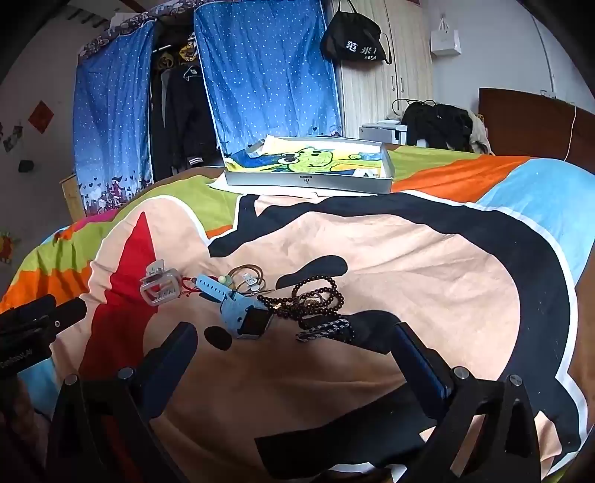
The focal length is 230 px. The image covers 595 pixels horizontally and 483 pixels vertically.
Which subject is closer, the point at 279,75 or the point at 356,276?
the point at 356,276

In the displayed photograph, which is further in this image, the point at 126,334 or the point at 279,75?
the point at 279,75

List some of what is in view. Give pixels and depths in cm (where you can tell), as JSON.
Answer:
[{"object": "black bag", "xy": [353, 37]}, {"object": "blue watch", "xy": [244, 310], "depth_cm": 20.9}, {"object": "sparkly strap", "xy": [325, 330], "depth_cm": 20.2}, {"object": "brown headboard", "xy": [527, 119]}, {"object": "grey open box", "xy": [308, 163], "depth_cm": 51.8}, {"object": "dark bead necklace", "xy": [316, 301]}]

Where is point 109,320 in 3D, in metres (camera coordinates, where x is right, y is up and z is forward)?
(-0.240, -0.081, 0.219)

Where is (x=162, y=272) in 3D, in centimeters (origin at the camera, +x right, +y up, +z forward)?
(-18.4, -1.9, 28.2)

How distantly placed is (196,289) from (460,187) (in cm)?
44.9

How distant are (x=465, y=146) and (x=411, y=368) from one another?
1.083 m

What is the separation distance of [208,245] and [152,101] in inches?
44.37

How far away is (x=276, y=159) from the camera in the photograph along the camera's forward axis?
549mm

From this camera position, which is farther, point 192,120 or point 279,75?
point 192,120

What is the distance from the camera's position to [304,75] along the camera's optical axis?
87.0cm

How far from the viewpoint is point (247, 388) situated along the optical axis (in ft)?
0.554

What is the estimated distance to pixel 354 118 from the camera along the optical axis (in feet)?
3.570

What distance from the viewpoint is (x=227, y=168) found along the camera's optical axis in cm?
45.1

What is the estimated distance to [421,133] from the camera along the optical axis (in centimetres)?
75.0

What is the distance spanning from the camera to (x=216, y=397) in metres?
0.152

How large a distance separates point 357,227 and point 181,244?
307mm

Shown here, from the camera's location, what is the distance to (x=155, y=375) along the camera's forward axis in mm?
63
